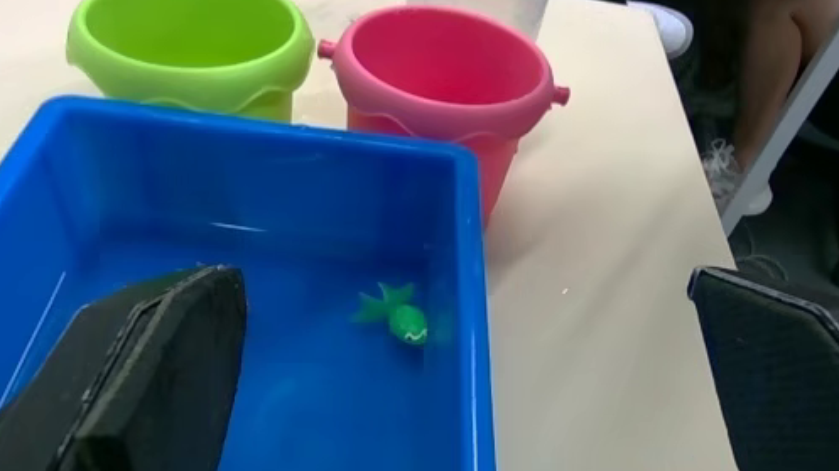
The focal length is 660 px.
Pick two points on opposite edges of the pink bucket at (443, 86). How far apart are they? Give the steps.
True size ≈ 10.5 cm
Edges: (353, 24), (518, 138)
Size in the image = √((518 − 353)² + (138 − 24)²) = 201 px
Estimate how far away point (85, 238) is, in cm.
30.1
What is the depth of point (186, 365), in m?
0.07
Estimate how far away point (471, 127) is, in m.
0.31
